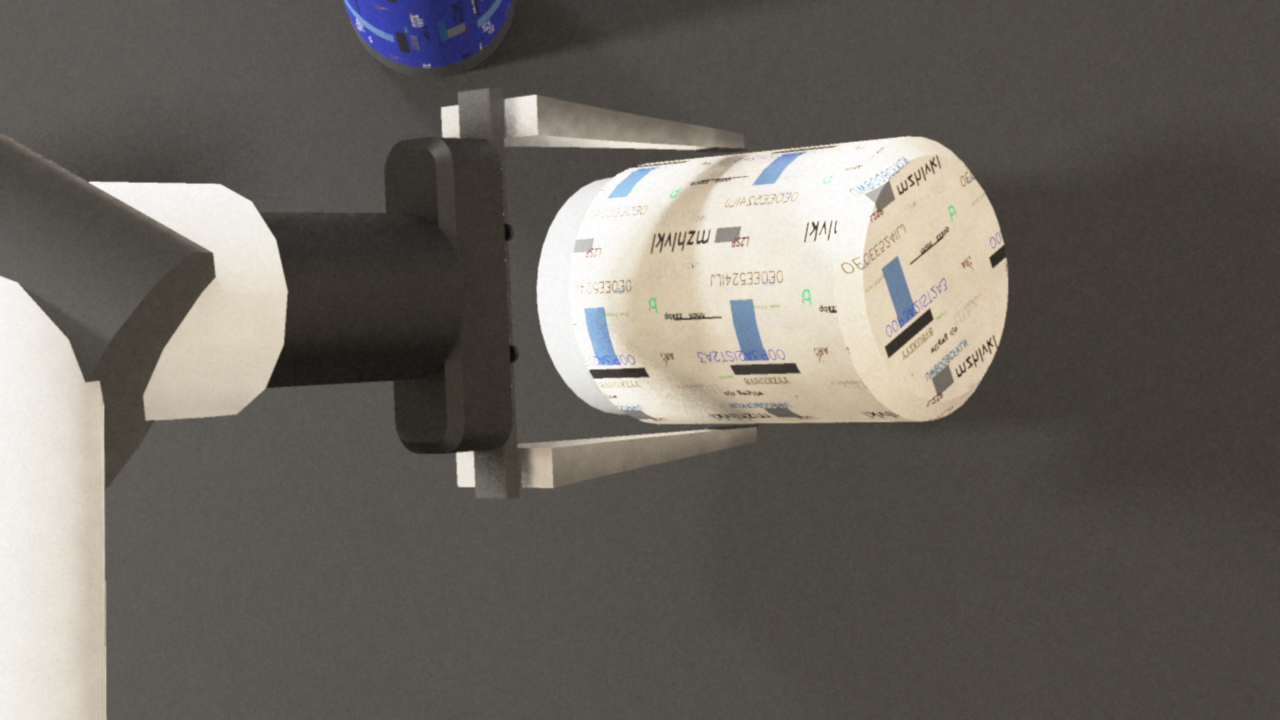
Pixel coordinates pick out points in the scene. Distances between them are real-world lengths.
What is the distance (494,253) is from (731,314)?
95mm

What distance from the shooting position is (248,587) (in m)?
0.923

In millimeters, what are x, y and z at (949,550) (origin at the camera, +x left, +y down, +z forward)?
(-112, 69, 927)

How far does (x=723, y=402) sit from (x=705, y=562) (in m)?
0.139

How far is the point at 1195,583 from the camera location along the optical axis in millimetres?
926

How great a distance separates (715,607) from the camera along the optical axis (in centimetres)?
92.3

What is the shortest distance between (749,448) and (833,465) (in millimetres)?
31

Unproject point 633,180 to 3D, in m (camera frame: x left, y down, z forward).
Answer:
(0.002, -0.058, 0.825)

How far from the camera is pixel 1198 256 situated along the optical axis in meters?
0.947

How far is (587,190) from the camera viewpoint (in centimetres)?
84.5

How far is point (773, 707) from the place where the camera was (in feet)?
3.009

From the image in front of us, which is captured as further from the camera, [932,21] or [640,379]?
[932,21]

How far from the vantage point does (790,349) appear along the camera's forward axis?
2.507 ft

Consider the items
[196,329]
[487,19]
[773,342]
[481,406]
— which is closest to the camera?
[196,329]

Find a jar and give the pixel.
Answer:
[778, 286]

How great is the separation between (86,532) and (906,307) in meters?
0.311

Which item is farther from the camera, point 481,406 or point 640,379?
point 640,379

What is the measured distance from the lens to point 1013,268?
3.101 feet
